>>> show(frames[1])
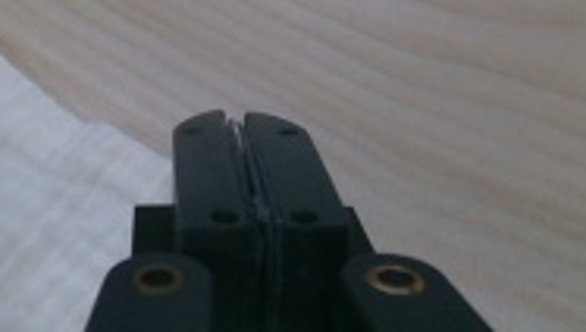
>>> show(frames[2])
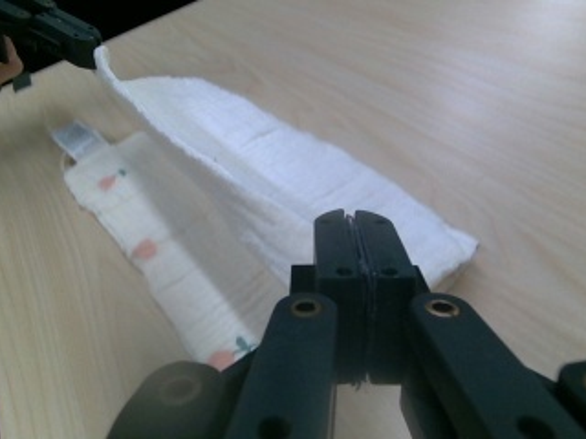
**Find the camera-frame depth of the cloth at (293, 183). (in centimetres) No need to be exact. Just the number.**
26

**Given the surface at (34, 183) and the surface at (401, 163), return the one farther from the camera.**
surface at (34, 183)

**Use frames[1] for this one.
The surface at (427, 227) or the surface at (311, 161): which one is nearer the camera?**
surface at (311, 161)

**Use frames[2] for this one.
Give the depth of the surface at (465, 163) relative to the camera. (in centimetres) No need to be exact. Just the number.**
24

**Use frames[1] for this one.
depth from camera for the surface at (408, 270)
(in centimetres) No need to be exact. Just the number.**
8

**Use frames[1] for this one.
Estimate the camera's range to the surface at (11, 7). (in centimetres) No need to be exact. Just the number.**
19

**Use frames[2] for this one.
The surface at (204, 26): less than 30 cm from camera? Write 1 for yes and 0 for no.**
0

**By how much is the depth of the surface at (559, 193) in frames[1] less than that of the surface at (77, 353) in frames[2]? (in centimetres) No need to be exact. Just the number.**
7

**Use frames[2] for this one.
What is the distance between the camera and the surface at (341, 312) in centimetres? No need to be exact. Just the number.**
8

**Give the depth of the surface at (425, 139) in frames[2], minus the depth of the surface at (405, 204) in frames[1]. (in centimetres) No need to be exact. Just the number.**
12

